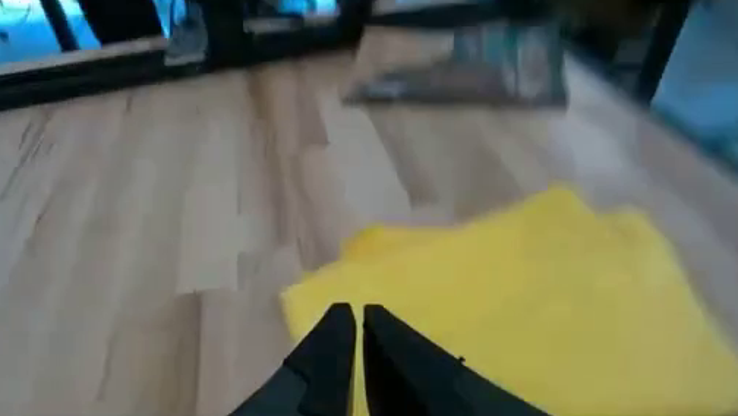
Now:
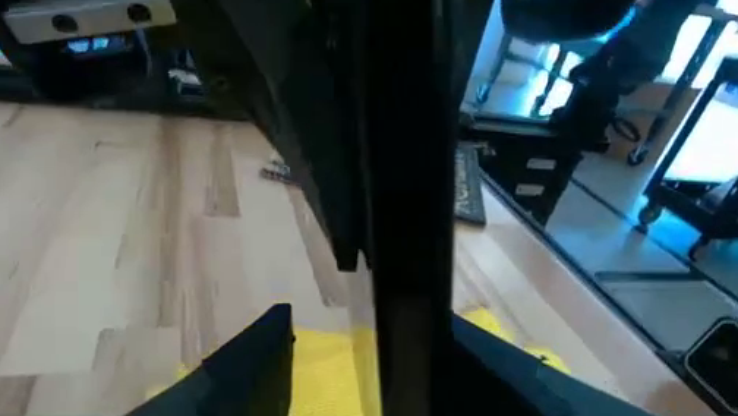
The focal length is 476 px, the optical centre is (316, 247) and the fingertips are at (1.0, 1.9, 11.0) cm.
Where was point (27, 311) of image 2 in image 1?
[183, 249]
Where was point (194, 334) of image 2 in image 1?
[307, 246]
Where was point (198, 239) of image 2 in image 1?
[297, 172]
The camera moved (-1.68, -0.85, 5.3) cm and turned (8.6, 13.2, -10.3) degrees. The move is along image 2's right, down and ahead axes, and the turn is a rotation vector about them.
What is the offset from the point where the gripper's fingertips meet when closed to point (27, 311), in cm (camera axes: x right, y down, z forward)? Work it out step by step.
Match in image 1: (183, 249)
Lens distortion: small
With the camera's turn undone = (183, 249) rotated by (-8.6, -13.2, 10.3) degrees = (48, 288)
Parallax in y = 288 - 311 = -23 px
Pixels from centre = 288 - 247 = 41 px
Depth = (focal length * move down - pixels from centre * move ahead) / parallax = (476 * (-0.85) - 41 * 5.3) / (-23) = (-404.6 - 217.3) / (-23) = -621.9 / (-23) = 27.0 cm
Right of the camera ≈ -16.6 cm
Down from the camera ≈ 3.6 cm
From the fingertips = (right, down, depth) - fingertips = (-16.6, 3.6, 27.0) - (1.0, 1.9, 11.0) = (-17.6, 1.7, 16.0) cm
Between the fingers? no
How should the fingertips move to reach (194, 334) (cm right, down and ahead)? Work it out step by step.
Match in image 1: (307, 246)
Lens distortion: small
With the camera's turn undone = (307, 246) rotated by (-8.6, -13.2, 10.3) degrees = (188, 307)
Parallax in y = 307 - 334 = -27 px
Pixels from centre = 307 - 247 = 60 px
Depth = (focal length * move down - pixels from centre * move ahead) / parallax = (476 * (-0.85) - 60 * 5.3) / (-27) = (-404.6 - 318) / (-27) = -722.6 / (-27) = 26.8 cm
Right of the camera = (x - centre x) * depth / focal length = (194 - 316) * 26.8 / 476 = -6.9 cm
Down from the camera = (y - centre y) * depth / focal length = (334 - 247) * 26.8 / 476 = 4.9 cm
From the fingertips = (right, down, depth) - fingertips = (-6.9, 4.9, 26.8) - (1.0, 1.9, 11.0) = (-7.9, 3.0, 15.8) cm
Between the fingers? no
